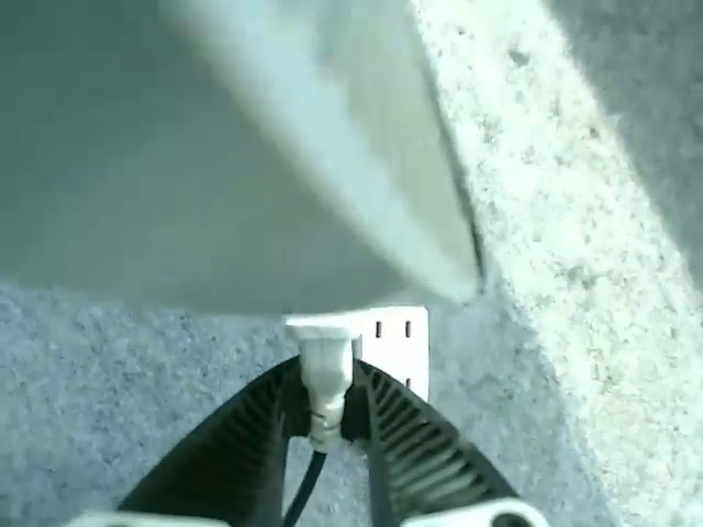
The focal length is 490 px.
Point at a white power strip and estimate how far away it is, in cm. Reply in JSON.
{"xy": [393, 332], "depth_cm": 19.4}
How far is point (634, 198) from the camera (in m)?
0.234
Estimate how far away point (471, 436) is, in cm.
21.4
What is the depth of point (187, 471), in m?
0.083
